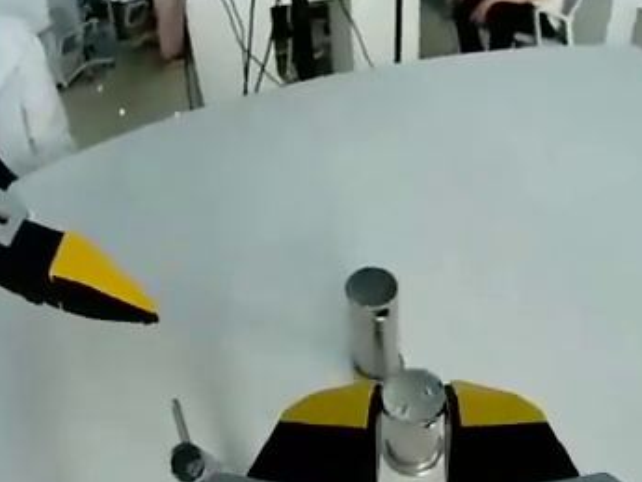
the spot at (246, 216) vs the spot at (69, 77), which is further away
spot at (69, 77)

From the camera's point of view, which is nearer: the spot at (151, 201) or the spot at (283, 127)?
spot at (151, 201)

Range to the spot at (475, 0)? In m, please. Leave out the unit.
1.854

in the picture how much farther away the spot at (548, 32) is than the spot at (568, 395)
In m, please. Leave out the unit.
1.587

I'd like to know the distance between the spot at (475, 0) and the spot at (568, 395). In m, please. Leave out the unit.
2.365

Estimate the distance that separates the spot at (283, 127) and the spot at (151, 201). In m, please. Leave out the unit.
0.147

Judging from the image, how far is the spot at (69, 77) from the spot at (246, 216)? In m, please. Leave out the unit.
4.347

